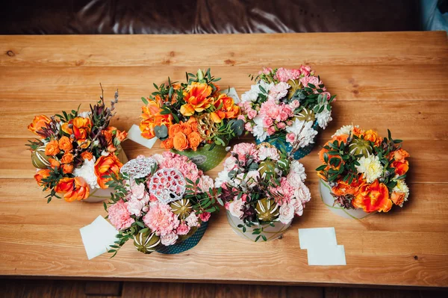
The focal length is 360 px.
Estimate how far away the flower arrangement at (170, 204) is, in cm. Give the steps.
Opposite edges: (104, 204), (220, 204)
True size ≈ 31.7 cm
Size in pixels = 220 − 104 = 116 px
Depth = focal length × true size ÷ size in pixels = 360 × 31.7 ÷ 116 = 98.4 cm
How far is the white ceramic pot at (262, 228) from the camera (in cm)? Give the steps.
Opposite edges: (226, 215), (290, 225)
True size ≈ 19.6 cm
Size in pixels = √((290 − 226)² + (225 − 215)²) = 65 px
Depth = focal length × true size ÷ size in pixels = 360 × 19.6 ÷ 65 = 108.6 cm
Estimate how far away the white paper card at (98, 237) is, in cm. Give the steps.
Opposite edges: (86, 253), (117, 231)
True size ≈ 12.7 cm
Size in pixels = √((117 − 86)² + (253 − 231)²) = 38 px
Depth = focal length × true size ÷ size in pixels = 360 × 12.7 ÷ 38 = 120.3 cm
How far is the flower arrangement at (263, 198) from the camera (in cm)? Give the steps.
Opposite edges: (263, 142), (264, 241)
True size ≈ 27.3 cm
Size in pixels = √((264 − 263)² + (241 − 142)²) = 99 px
Depth = focal length × true size ÷ size in pixels = 360 × 27.3 ÷ 99 = 99.3 cm
